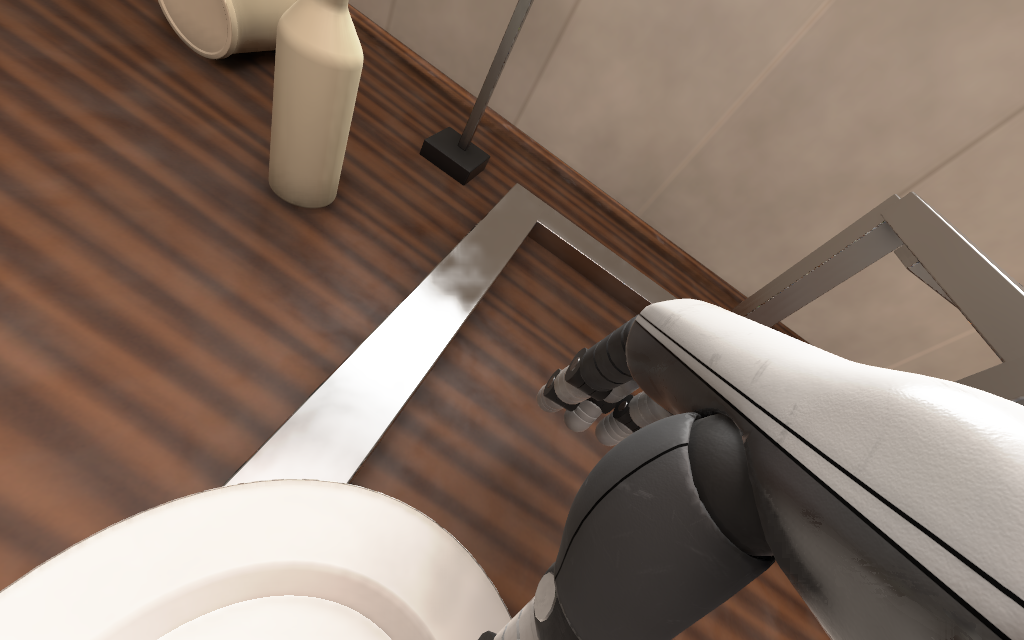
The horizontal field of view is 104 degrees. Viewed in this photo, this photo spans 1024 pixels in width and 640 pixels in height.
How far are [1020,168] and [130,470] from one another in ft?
3.306

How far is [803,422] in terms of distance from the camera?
7.8 cm

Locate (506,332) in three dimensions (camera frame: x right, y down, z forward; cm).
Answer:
(-0.6, 1.4, 45.9)

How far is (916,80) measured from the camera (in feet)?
1.716

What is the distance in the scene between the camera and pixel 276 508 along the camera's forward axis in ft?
0.680

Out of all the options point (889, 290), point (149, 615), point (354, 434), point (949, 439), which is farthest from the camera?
point (889, 290)

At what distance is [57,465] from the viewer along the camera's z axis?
0.229 meters

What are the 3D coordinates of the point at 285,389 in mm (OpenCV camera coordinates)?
(-176, 54, 311)

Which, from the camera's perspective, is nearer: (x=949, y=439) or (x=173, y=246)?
(x=949, y=439)

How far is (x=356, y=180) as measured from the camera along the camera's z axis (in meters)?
0.491

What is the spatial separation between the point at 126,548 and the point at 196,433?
0.097m

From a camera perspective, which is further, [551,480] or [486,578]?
[551,480]

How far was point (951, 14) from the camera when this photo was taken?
48.0 centimetres

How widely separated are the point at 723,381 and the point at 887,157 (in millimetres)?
731

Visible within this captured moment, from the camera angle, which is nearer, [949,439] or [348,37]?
[949,439]

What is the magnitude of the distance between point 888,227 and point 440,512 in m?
0.500

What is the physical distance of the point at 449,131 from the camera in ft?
2.033

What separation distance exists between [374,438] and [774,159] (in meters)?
0.700

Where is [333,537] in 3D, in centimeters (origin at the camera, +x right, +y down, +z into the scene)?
(-9.5, 11.5, 21.2)

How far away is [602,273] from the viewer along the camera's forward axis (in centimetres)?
59.1

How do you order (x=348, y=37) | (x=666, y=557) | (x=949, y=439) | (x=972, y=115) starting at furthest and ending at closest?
(x=972, y=115) → (x=348, y=37) → (x=666, y=557) → (x=949, y=439)

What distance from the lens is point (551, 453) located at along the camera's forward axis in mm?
391

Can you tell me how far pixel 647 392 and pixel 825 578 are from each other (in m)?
0.082
